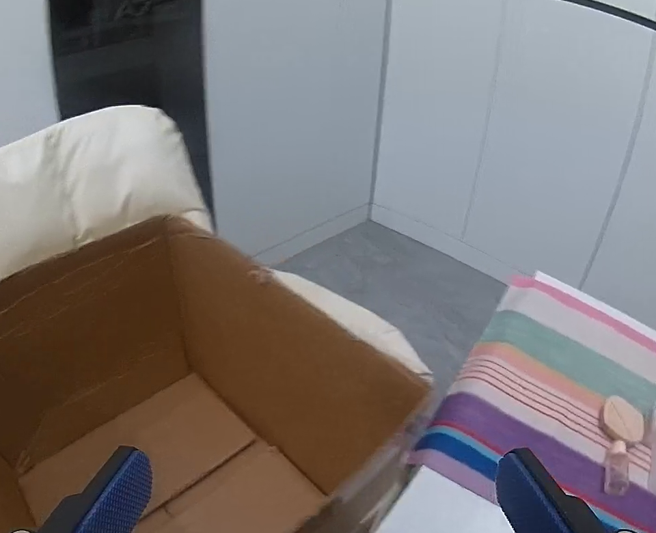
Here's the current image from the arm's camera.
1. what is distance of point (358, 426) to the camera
It's roughly 0.280 m from the lens.
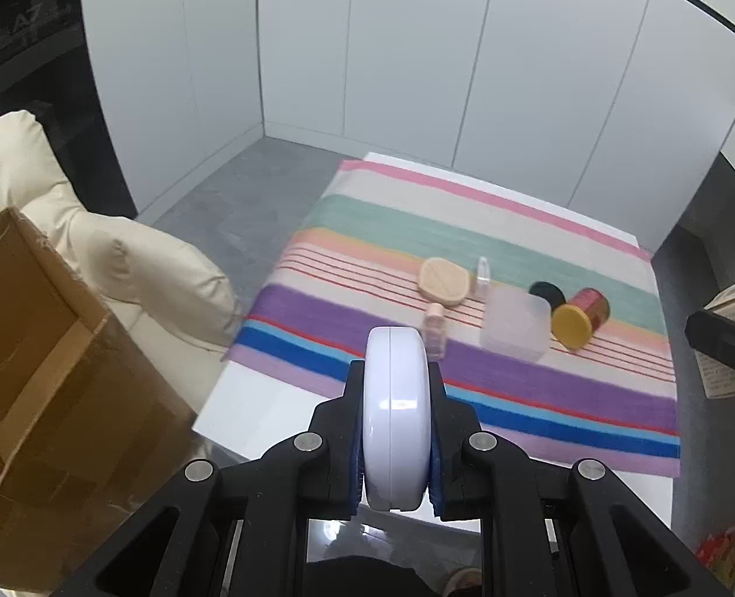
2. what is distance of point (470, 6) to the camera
It's roughly 0.791 m from the lens.
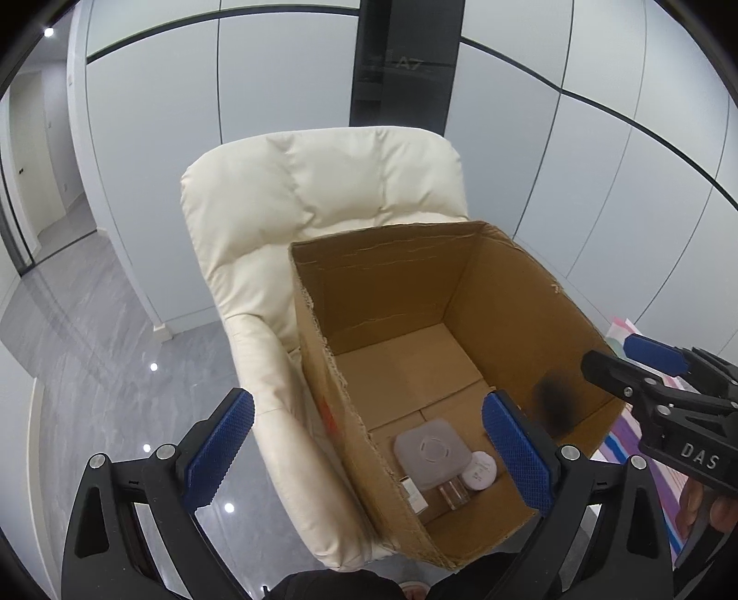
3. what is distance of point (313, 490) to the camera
It's roughly 0.211 m from the lens.
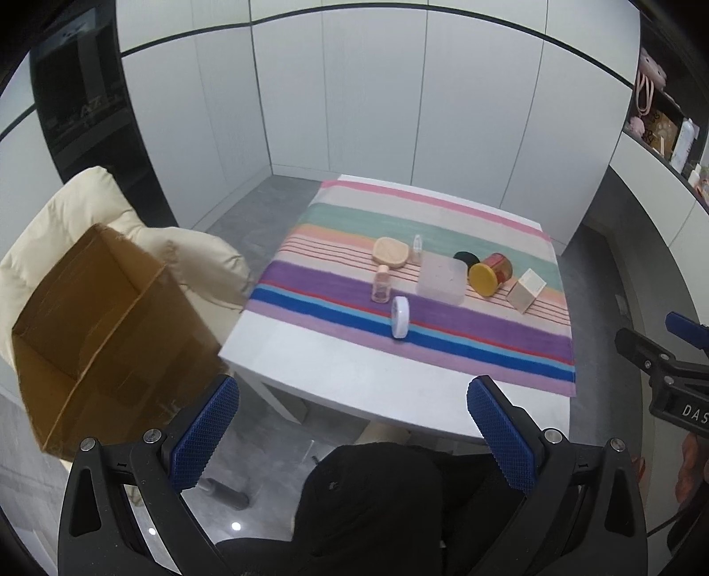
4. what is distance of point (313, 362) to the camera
It's roughly 0.362 m from the lens.
